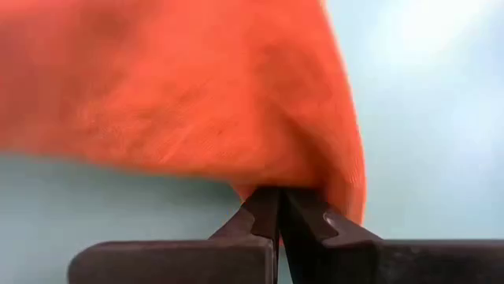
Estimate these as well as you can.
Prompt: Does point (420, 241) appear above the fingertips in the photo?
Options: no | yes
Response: no

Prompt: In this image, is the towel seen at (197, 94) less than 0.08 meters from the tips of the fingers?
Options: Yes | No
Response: Yes

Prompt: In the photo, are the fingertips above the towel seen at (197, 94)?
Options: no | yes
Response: no

